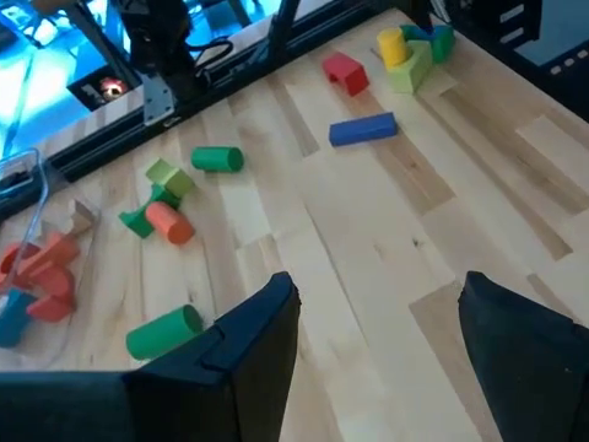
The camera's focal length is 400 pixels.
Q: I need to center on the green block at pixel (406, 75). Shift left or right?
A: Right.
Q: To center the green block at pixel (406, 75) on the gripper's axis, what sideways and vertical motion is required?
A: Right: 6cm, up: 6cm.
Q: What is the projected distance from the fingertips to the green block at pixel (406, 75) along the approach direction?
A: Roughly 39cm.
